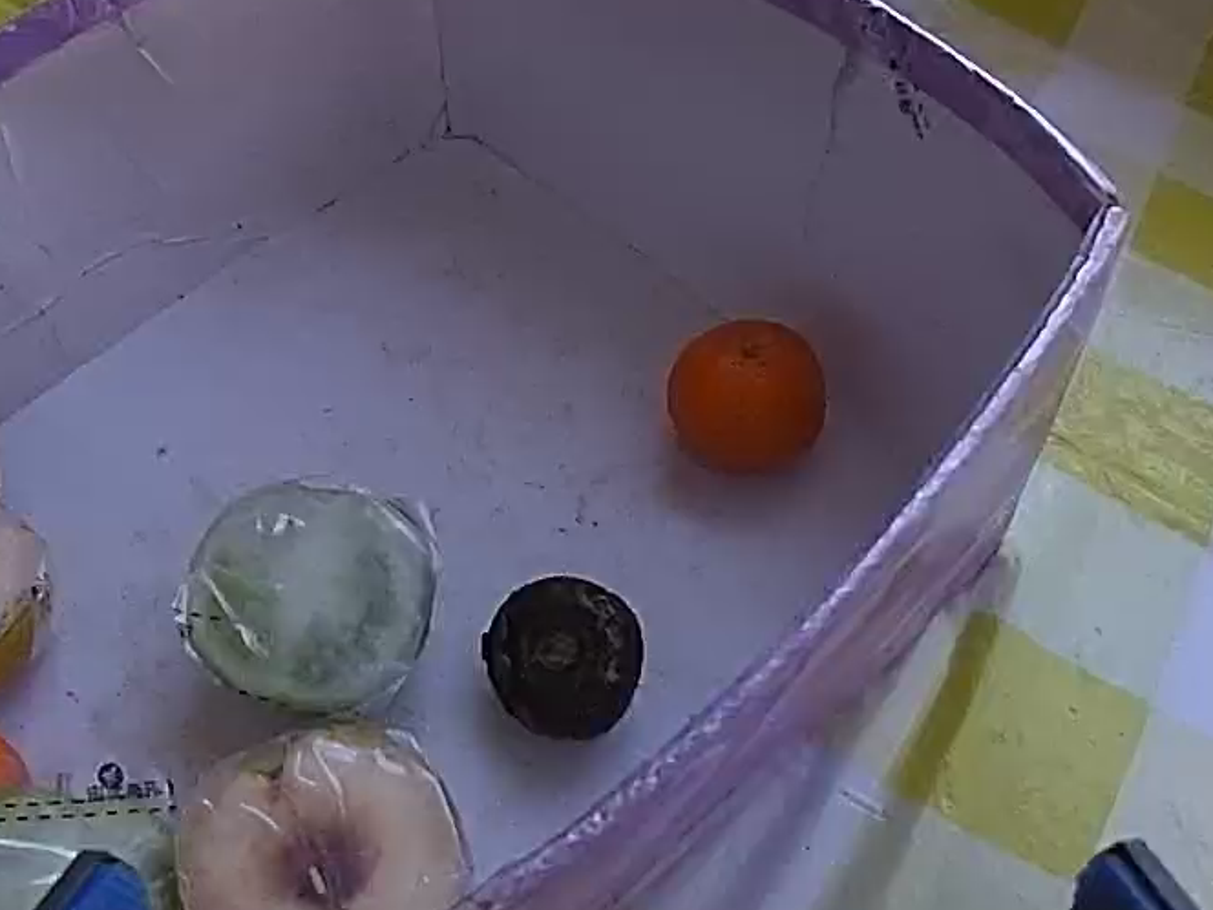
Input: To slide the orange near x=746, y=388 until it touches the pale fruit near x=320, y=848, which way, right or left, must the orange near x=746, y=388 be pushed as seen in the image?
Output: left
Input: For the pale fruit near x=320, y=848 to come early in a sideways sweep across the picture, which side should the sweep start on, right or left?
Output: left
